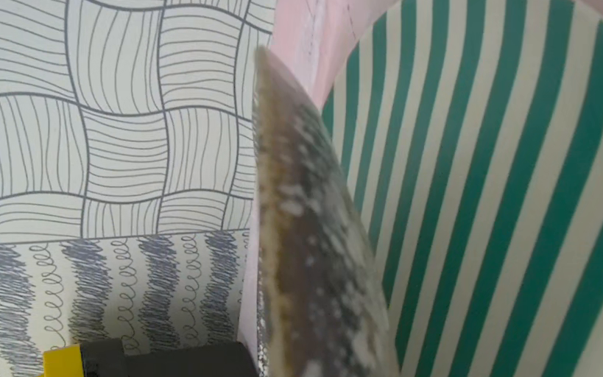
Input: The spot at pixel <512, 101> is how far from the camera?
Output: 0.172 m.
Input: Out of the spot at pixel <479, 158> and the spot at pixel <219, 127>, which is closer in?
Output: The spot at pixel <479, 158>.
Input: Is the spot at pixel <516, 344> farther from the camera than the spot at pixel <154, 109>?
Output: No.
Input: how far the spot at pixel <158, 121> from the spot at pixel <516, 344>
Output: 0.324 m.
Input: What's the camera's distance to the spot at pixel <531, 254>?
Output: 0.161 m.
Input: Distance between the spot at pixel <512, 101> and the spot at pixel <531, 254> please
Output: 0.051 m.
